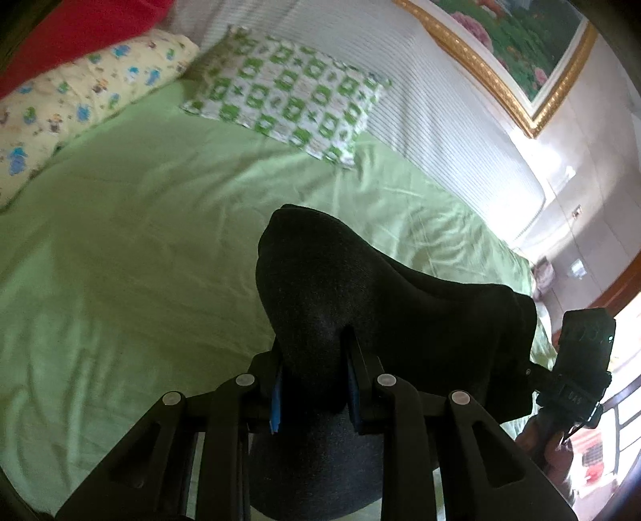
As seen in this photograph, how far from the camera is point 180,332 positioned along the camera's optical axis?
0.589 feet

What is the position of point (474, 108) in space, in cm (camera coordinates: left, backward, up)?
(-44.1, -48.4, 44.9)

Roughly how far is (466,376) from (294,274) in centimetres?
12.5

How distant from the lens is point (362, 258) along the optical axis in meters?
0.14

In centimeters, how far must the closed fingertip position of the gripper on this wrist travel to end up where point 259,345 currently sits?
10.2

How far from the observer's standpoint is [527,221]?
785 mm

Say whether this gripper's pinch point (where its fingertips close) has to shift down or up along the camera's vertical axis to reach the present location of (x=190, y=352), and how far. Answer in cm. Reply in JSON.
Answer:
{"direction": "down", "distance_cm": 3.4}

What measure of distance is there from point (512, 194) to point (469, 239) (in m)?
0.38

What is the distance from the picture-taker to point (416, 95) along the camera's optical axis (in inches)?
17.45

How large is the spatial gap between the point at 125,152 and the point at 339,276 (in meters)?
0.34

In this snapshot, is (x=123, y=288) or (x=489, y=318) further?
(x=123, y=288)

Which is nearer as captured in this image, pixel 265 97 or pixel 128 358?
pixel 128 358

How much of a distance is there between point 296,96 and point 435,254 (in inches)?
15.95

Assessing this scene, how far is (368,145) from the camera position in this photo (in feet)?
1.67

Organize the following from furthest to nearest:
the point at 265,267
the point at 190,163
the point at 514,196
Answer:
the point at 514,196 → the point at 190,163 → the point at 265,267

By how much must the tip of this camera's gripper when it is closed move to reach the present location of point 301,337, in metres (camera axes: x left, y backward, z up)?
(0.007, 0.028, 0.005)

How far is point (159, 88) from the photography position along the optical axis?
32.6 cm

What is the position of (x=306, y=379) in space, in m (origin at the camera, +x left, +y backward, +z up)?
(0.005, -0.096, -0.046)

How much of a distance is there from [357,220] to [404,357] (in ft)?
0.95

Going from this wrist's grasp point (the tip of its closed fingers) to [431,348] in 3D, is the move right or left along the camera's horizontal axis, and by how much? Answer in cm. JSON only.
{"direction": "right", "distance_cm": 6.9}

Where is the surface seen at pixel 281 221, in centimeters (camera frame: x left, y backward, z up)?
(2.0, -13.7, 2.7)

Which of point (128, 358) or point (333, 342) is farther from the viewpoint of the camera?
point (128, 358)

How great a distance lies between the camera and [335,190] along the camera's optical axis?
0.41 meters

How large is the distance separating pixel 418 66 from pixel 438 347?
0.60 meters

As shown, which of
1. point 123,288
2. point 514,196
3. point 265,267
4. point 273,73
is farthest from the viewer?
point 514,196

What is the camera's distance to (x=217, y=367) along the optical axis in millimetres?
180

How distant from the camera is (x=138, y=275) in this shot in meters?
0.18
